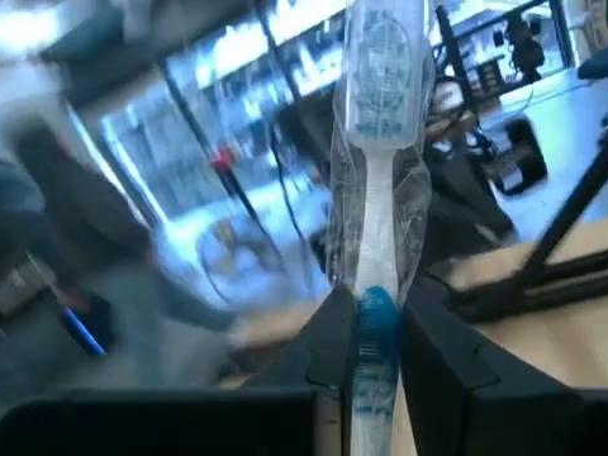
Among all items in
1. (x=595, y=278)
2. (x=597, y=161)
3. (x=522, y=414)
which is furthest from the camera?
(x=595, y=278)

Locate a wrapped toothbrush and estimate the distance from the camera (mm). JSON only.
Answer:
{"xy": [375, 190], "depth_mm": 103}

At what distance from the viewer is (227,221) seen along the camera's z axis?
3.517 m

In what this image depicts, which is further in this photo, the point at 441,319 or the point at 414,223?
the point at 414,223

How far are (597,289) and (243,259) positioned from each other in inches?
121.96

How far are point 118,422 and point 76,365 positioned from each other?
384.5cm

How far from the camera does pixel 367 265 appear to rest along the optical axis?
0.101 metres

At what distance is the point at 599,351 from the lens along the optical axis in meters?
0.431

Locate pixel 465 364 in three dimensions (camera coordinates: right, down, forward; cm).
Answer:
(2.6, 2.2, 6.3)

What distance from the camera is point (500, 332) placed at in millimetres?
529

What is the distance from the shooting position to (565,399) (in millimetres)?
37

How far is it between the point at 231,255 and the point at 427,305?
3.444m

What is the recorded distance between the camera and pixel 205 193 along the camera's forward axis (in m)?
3.567

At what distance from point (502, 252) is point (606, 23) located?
3.101 metres

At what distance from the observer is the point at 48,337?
3281 mm

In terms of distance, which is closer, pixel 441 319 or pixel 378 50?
pixel 441 319

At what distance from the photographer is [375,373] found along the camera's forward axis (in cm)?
9.9

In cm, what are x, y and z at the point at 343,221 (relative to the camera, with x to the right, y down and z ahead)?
(1.0, -0.2, 10.5)
